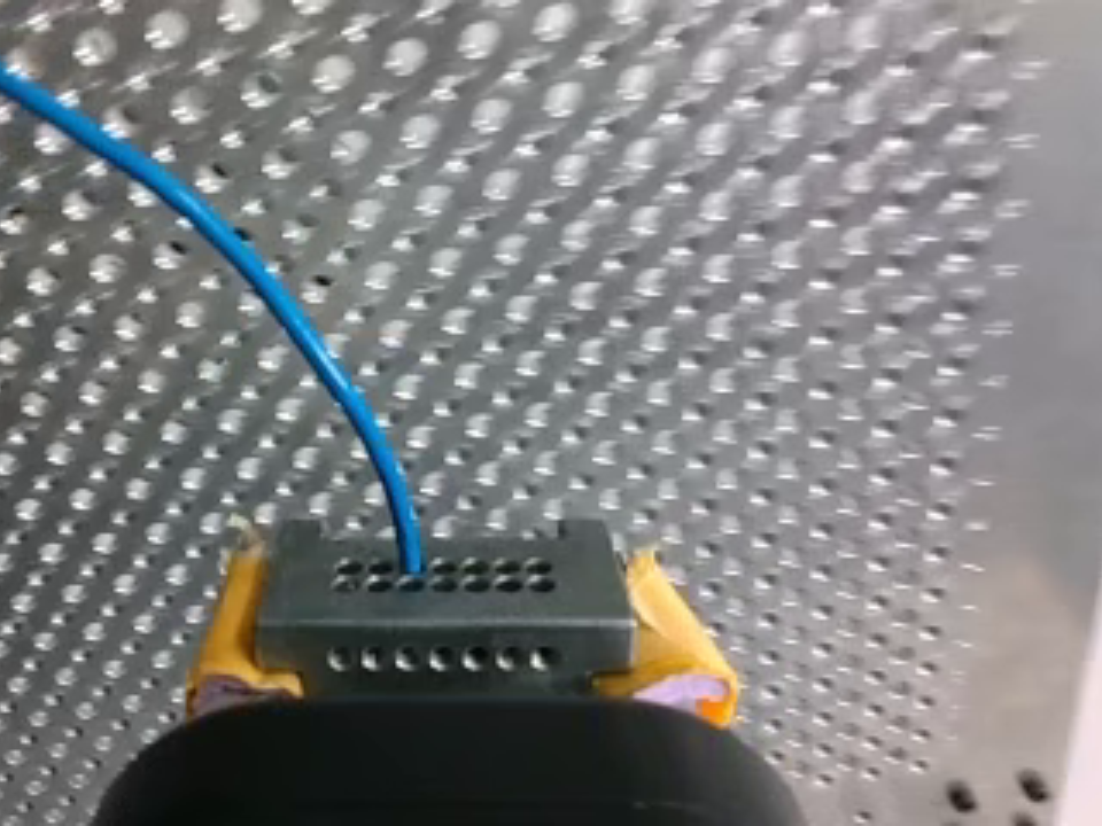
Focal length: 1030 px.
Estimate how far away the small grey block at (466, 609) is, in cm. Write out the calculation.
Real size ≈ 4.0 cm
Edges: (256, 609), (631, 609)
Apparent size = 631 − 256 = 375 px
Depth = focal length × real size ÷ apparent size = 1030 × 4.0 ÷ 375 = 11.0 cm
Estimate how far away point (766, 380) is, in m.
0.334
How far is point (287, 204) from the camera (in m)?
0.301
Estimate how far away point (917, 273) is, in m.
0.313
